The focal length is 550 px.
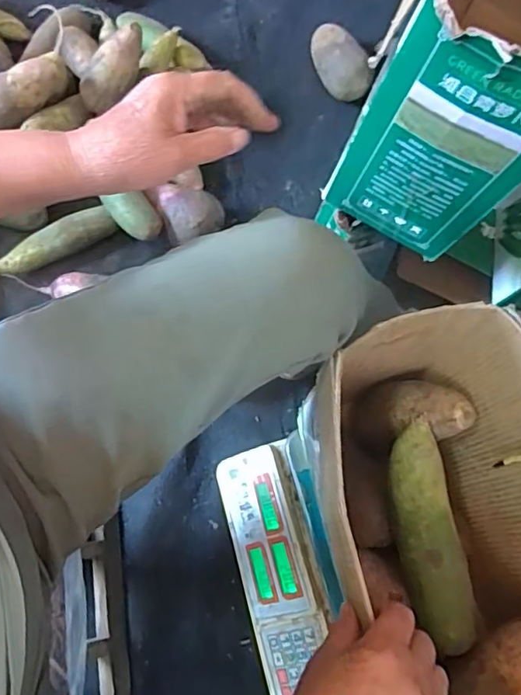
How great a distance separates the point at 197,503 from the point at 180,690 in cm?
20.6

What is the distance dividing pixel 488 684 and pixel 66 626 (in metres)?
0.358

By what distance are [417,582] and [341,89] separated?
2.503 ft

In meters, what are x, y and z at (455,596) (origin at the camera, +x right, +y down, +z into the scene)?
(0.167, 0.213, 0.503)

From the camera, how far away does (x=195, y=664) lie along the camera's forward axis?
0.668 m

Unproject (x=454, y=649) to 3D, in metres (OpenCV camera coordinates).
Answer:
(0.165, 0.258, 0.504)

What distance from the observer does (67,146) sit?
320 millimetres

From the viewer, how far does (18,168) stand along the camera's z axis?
0.323 meters

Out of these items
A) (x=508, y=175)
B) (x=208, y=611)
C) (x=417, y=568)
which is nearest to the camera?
(x=508, y=175)

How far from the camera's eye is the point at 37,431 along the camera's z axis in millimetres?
361

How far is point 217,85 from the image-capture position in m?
0.339

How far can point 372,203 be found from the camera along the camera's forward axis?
1.767ft

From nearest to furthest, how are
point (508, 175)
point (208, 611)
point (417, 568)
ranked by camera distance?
point (508, 175) < point (417, 568) < point (208, 611)

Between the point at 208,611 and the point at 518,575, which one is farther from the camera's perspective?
the point at 208,611

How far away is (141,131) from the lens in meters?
0.321

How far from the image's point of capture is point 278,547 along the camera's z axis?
0.676 meters

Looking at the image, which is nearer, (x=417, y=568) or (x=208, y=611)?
(x=417, y=568)

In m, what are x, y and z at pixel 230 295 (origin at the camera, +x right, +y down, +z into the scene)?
(-0.021, -0.036, 0.350)

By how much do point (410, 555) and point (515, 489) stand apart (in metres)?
0.118

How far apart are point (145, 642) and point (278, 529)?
208mm

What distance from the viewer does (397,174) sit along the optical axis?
0.479 m

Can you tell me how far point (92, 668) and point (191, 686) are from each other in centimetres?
11.7

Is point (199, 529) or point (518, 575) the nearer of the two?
point (518, 575)
